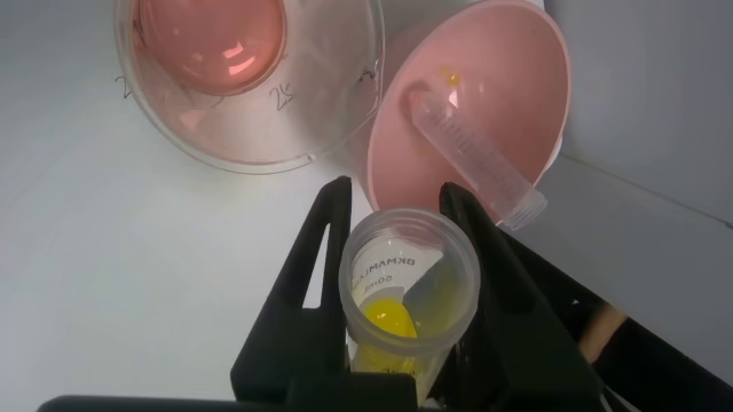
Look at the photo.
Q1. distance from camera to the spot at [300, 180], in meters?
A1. The camera is 0.259 m from the spot at [300, 180].

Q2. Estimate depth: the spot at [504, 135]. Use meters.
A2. Around 0.273 m.

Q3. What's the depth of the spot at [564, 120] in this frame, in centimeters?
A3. 24.6 cm.

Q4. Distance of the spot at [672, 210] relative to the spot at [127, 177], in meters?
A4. Approximately 0.429 m.

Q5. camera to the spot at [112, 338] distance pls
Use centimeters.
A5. Looks like 24.9 cm.

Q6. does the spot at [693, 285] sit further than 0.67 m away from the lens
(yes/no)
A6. No

